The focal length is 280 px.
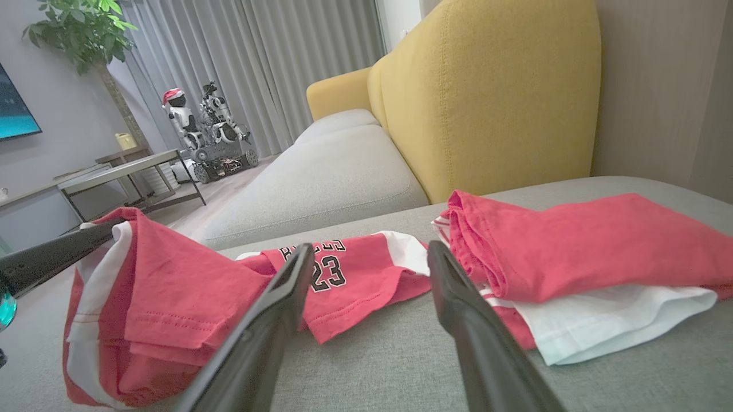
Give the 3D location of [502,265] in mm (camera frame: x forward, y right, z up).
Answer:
(202, 97, -26)

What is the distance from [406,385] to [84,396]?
22.3cm

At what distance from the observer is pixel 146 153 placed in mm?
2816

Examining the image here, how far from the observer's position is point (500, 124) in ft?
1.62

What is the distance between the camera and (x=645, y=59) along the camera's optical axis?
40.5 centimetres

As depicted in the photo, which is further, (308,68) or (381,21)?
(308,68)

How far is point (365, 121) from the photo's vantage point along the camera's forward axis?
178.8 centimetres

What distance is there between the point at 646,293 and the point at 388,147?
34.08 inches

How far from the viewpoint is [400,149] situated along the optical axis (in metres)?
1.01

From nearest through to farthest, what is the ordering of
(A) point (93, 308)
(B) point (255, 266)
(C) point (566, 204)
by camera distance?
(A) point (93, 308) → (B) point (255, 266) → (C) point (566, 204)

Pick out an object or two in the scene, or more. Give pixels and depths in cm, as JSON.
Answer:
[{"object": "yellow backrest", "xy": [486, 97], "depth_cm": 47.3}, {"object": "garment", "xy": [189, 286], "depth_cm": 20.4}]

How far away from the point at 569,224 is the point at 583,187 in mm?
215

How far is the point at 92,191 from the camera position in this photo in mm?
2147

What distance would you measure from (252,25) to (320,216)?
3.59 metres

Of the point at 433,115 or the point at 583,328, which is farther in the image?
the point at 433,115

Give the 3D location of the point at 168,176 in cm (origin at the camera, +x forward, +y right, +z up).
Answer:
(304.0, -217.5, 57.7)

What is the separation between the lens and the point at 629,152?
18.71 inches

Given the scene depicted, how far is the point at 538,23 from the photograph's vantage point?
0.43m
